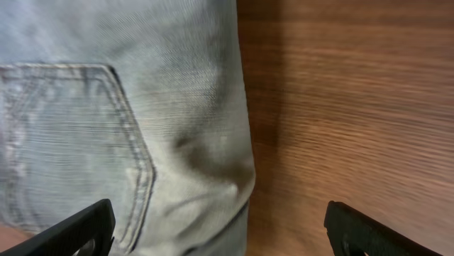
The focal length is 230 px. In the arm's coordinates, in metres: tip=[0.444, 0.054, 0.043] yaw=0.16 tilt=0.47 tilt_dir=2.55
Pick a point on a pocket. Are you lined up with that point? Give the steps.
Pocket: pixel (76, 160)
Spot straight below the gripper: (242, 189)
Gap right in the image ≈ -0.104 m
Gap up in the image ≈ 0.008 m
Image right, in the arm's axes = (cos(yaw), sin(yaw)) = (cos(0.16), sin(0.16)) = (0.987, 0.159)
Image up, in the arm's axes = (-sin(yaw), cos(yaw)) = (-0.159, 0.987)
Move = gap right · image right + gap up · image up = -0.104 · (0.987, 0.159) + 0.008 · (-0.159, 0.987) = (-0.104, -0.009) m
Target = tip + move = (0.444, 0.054) + (-0.104, -0.009) = (0.340, 0.045) m
Length of the move = √((-0.104)² + (-0.009)²) = 0.104 m
Lined up (within 0.02 m)? 0.104 ≥ 0.02, so no
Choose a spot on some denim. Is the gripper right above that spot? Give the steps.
Denim: pixel (125, 124)
Spot straight below the gripper: (242, 189)
Gap right in the image ≈ -0.064 m
Gap up in the image ≈ 0.032 m
Image right, in the arm's axes = (cos(yaw), sin(yaw)) = (cos(0.16), sin(0.16)) = (0.987, 0.159)
Image up, in the arm's axes = (-sin(yaw), cos(yaw)) = (-0.159, 0.987)
Move = gap right · image right + gap up · image up = -0.064 · (0.987, 0.159) + 0.032 · (-0.159, 0.987) = (-0.068, 0.021) m
Target = tip + move = (0.444, 0.054) + (-0.068, 0.021) = (0.376, 0.075) m
Length of the move = √((-0.068)² + 0.021²) = 0.071 m
Lined up (within 0.02 m)? 0.071 ≥ 0.02, so no
